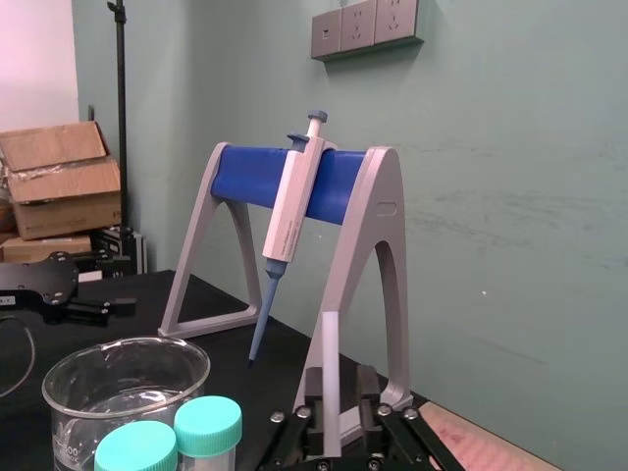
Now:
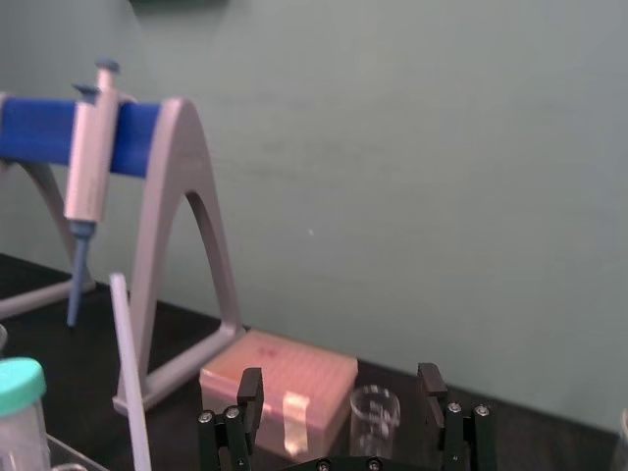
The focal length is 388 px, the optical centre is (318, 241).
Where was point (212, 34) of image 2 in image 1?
[397, 85]
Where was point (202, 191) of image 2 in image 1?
[392, 243]
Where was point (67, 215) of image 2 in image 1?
[265, 254]
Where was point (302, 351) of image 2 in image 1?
[492, 444]
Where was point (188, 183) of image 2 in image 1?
[382, 234]
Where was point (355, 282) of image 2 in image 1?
[537, 357]
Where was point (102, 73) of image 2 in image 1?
[312, 123]
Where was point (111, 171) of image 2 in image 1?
[306, 215]
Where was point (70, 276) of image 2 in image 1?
[248, 307]
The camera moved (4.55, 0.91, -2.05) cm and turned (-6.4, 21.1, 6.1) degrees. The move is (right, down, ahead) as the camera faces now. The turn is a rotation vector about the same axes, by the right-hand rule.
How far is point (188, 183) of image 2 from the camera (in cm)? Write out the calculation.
Same point in image 1: (382, 234)
Lens distortion: small
Without the rotation = (382, 234) rotated by (6.4, -21.1, -6.1) degrees = (234, 191)
Parallax in x = 234 − 188 = 46 px
Pixels from centre = 234 − 318 = -84 px
Depth = (focal length × move right − pixels from centre × move ahead) / parallax = (388 × 4.55 − (-84) × (-2.05)) / 46 = (1765.4 − 172.2) / 46 = 1593.2 / 46 = 34.6 cm
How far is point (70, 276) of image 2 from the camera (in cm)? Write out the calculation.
Same point in image 1: (248, 307)
Lens distortion: small
Without the rotation = (248, 307) rotated by (6.4, -21.1, -6.1) degrees = (91, 285)
Parallax in x = 91 − 70 = 21 px
Pixels from centre = 91 − 318 = -227 px
Depth = (focal length × move right − pixels from centre × move ahead) / parallax = (388 × 4.55 − (-227) × (-2.05)) / 21 = (1765.4 − 465.35) / 21 = 1300.05 / 21 = 61.9 cm
